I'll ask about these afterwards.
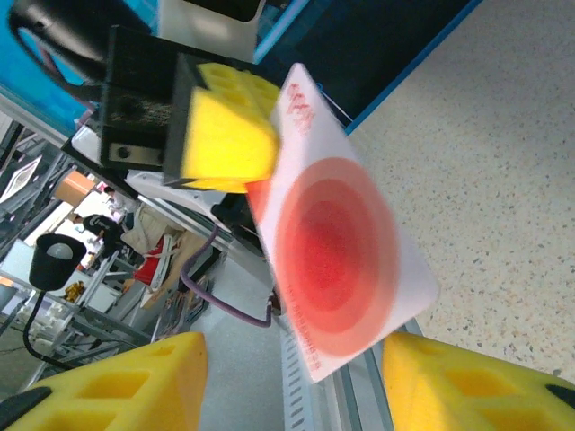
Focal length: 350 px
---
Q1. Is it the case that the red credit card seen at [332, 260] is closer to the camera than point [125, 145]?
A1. yes

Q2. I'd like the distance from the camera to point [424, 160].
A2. 0.420 m

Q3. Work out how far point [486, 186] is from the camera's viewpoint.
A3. 0.322 m

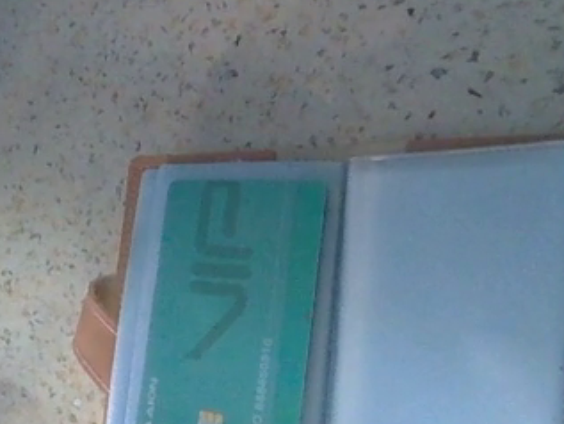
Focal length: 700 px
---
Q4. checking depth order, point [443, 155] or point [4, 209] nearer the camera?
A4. point [443, 155]

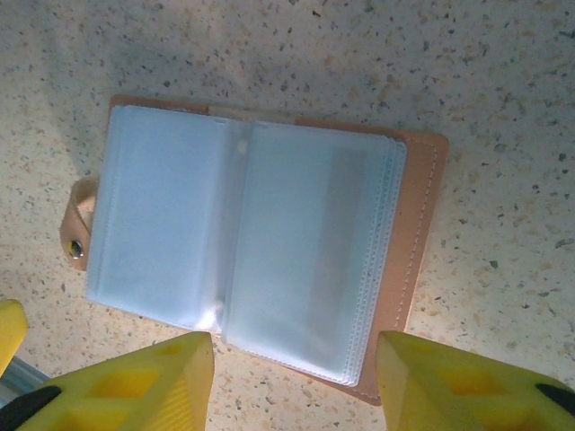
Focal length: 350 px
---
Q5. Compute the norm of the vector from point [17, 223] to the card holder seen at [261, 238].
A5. 0.182 m

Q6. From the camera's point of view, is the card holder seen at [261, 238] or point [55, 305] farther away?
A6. point [55, 305]

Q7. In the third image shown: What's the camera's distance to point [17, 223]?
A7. 0.223 m

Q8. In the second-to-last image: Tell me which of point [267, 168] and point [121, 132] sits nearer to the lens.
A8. point [267, 168]

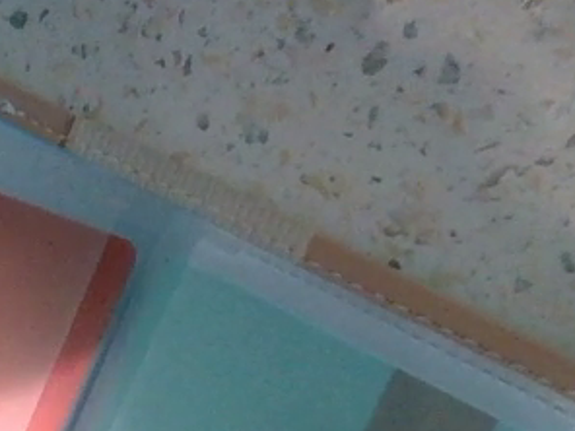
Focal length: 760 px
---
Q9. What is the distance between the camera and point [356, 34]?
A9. 0.107 m

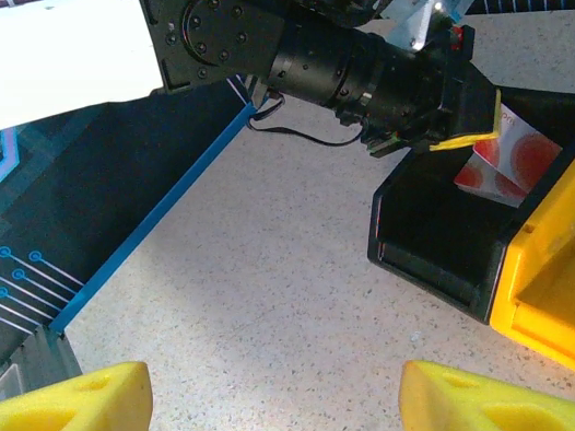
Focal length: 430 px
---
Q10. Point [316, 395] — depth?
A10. 0.375 m

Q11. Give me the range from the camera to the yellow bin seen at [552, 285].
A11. 0.327 m

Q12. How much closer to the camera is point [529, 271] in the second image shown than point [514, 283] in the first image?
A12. 0.084 m

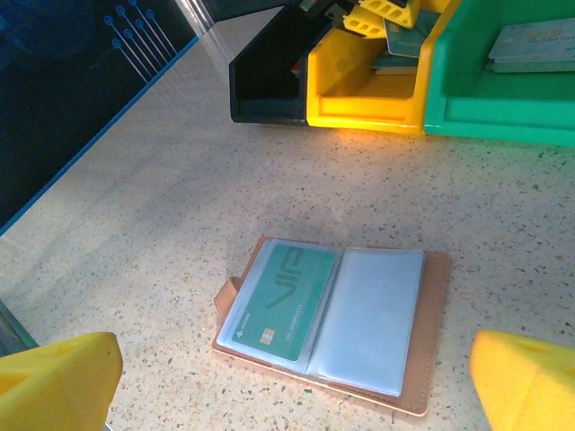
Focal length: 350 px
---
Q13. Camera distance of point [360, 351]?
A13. 0.216 m

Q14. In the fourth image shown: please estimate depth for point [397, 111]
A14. 0.103 m

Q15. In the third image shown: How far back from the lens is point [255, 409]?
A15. 0.164 m

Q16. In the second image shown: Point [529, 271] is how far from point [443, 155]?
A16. 0.036 m

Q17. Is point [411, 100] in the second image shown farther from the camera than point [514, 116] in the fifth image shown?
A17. no

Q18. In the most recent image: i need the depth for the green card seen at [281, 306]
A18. 0.258 m

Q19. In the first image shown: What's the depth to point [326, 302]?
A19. 0.095 m

